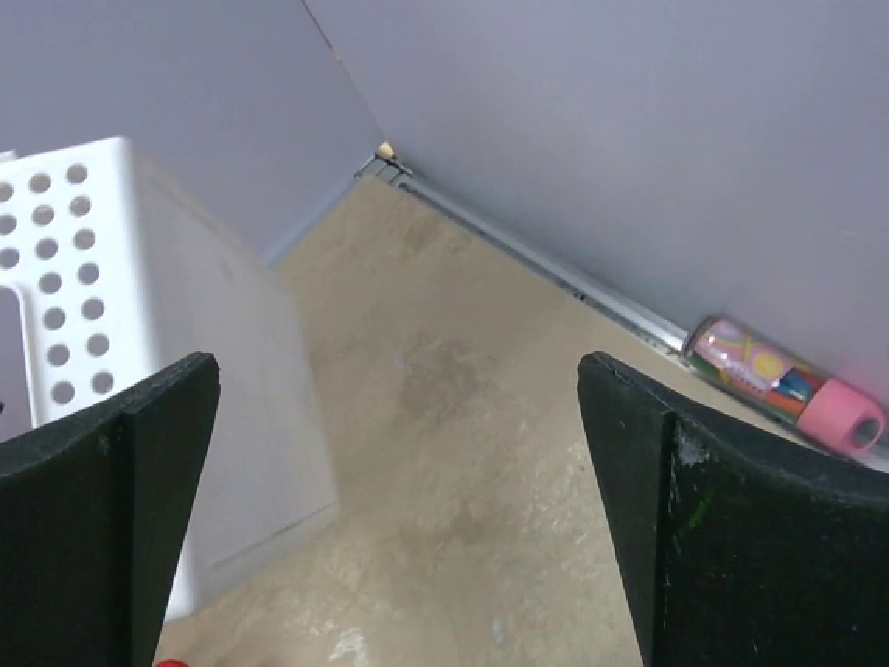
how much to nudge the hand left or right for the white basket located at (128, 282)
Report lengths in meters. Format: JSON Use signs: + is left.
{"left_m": 0.10}
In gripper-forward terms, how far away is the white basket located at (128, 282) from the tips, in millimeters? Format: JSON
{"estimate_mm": 66}
